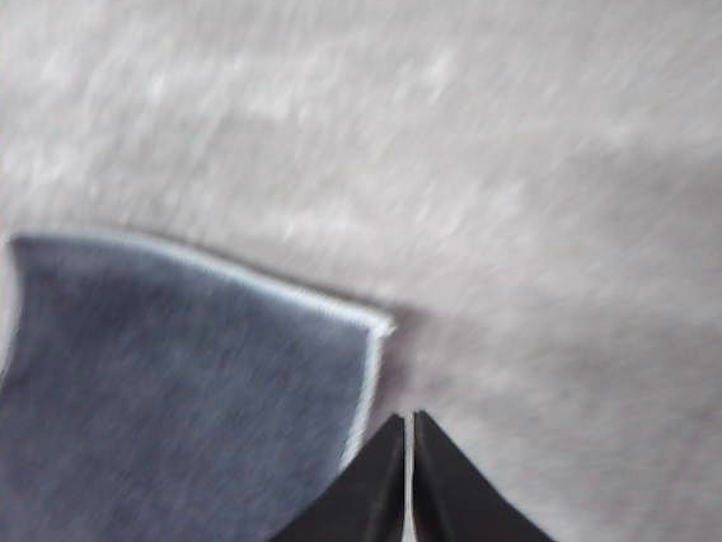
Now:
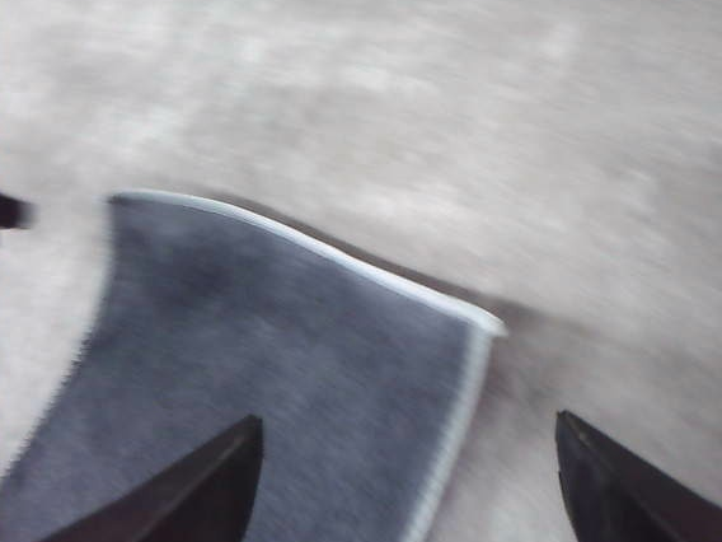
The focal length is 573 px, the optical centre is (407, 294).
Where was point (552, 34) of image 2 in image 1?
[429, 61]
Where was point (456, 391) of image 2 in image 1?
[360, 391]
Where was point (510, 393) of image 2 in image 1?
[407, 387]
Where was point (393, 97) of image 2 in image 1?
[291, 124]
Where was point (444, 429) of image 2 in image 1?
[350, 427]
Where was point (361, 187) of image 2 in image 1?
[265, 210]
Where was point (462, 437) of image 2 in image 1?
[366, 432]
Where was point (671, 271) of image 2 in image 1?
[538, 264]
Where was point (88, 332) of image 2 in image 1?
[1, 374]
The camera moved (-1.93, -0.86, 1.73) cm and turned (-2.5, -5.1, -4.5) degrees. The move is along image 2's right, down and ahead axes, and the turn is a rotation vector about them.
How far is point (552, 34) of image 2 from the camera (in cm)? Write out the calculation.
Match in image 1: (429, 61)
Lens distortion: small
With the camera's turn undone = (429, 61) rotated by (2.5, 5.1, 4.5) degrees = (501, 34)
Disparity in x = 501 − 552 = -51 px
Pixels from centre = 501 − 407 = 94 px
Depth = (focal length × move right − pixels from centre × move ahead) ÷ disparity = (573 × (-1.93) − 94 × 1.73) ÷ (-51) = (-1105.89 − 162.62) ÷ (-51) = -1268.51 ÷ (-51) = 24.9 cm
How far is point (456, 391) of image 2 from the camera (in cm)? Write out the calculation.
Match in image 1: (360, 391)
Lens distortion: small
With the camera's turn undone = (360, 391) rotated by (2.5, 5.1, 4.5) degrees = (405, 363)
Disparity in x = 405 − 456 = -51 px
Pixels from centre = 405 − 407 = -2 px
Depth = (focal length × move right − pixels from centre × move ahead) ÷ disparity = (573 × (-1.93) − (-2) × 1.73) ÷ (-51) = (-1105.89 − (-3.46)) ÷ (-51) = -1102.43 ÷ (-51) = 21.6 cm
